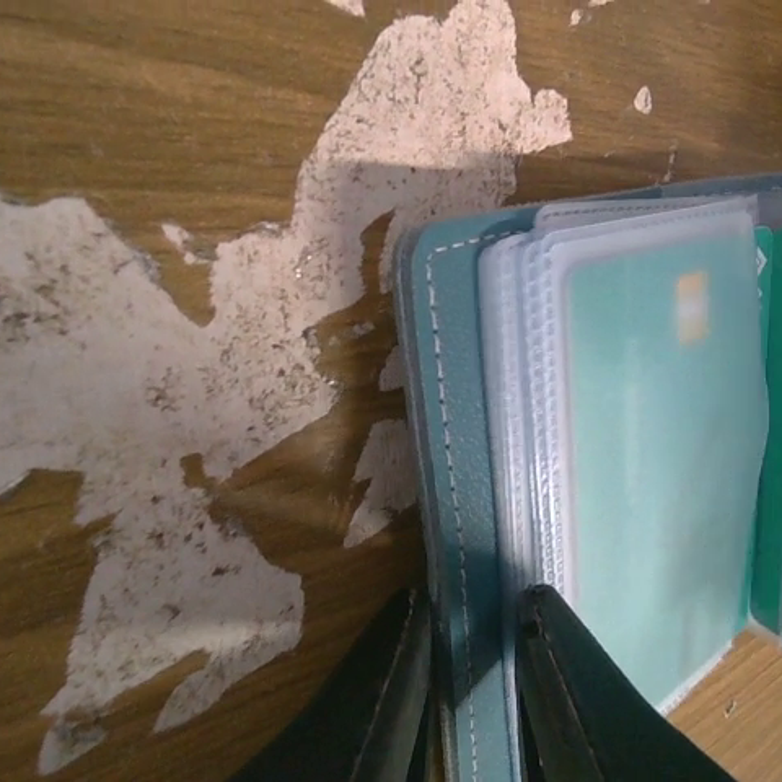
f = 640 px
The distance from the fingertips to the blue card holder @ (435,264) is 5 cm.
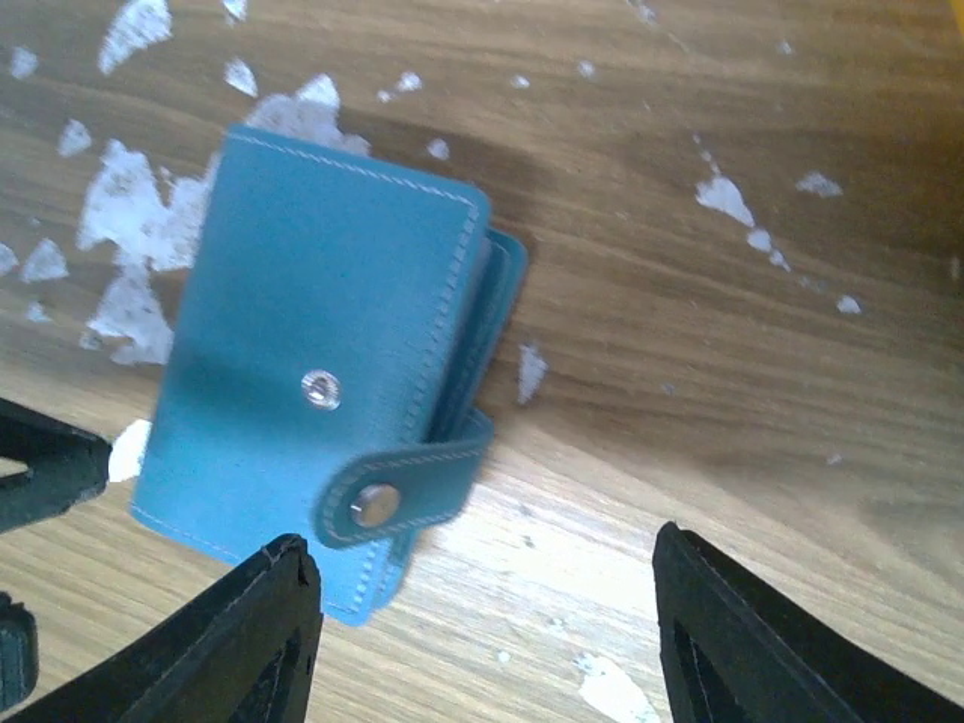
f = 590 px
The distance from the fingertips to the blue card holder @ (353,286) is 7 cm.
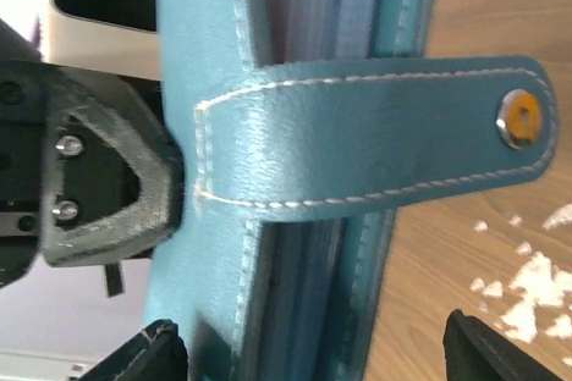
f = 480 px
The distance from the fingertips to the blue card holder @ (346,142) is 5 cm.
